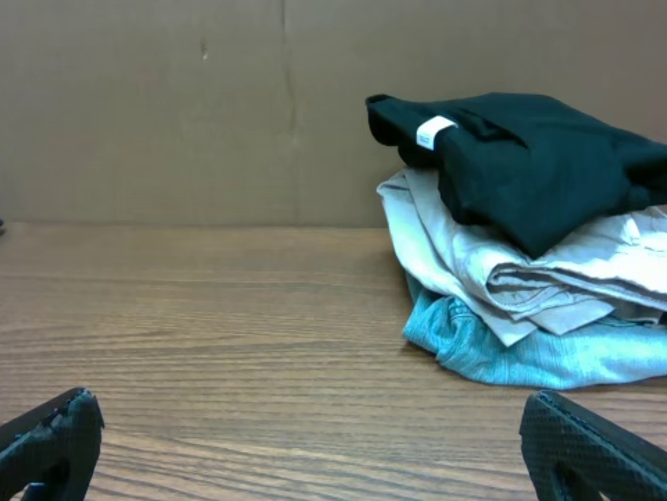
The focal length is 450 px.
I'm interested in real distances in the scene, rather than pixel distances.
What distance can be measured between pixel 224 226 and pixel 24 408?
1.187 ft

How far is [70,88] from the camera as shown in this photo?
0.576 meters

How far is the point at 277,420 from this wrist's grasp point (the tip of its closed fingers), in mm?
254

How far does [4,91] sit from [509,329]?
0.685 m

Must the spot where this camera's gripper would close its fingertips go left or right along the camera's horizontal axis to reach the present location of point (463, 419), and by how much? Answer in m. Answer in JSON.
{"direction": "right", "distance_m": 0.098}

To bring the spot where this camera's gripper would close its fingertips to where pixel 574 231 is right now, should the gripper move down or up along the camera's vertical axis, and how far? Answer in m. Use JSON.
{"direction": "up", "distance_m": 0.049}

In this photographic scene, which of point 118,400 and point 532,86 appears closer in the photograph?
point 118,400

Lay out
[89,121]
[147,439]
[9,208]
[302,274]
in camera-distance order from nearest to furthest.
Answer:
[147,439], [302,274], [89,121], [9,208]

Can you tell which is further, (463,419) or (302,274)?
(302,274)

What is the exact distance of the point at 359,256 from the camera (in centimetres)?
55.8

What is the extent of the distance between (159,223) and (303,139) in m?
0.260

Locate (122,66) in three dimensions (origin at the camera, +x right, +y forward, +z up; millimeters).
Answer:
(-268, 556, 234)

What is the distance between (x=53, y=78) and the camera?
57.0 centimetres

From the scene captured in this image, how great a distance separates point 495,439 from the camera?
12.35 inches

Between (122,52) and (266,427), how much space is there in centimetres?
48.7

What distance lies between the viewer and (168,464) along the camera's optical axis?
29.5 cm

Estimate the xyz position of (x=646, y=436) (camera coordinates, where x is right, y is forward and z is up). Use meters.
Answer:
(0.212, 0.315, -0.126)

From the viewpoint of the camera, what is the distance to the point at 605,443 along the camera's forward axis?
0.237 feet

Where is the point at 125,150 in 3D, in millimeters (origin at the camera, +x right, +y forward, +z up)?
(-291, 614, 139)

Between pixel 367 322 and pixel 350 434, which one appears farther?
pixel 367 322

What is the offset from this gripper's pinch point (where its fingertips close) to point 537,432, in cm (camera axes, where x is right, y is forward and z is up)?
(4.6, -0.3, -0.2)

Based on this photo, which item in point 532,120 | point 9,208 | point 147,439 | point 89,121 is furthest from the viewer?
point 9,208

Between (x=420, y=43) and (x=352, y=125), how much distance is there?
0.123 m

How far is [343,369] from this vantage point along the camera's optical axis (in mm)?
378

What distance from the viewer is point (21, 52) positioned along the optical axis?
556mm

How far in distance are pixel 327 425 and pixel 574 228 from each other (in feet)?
0.736

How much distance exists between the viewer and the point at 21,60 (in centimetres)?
56.2
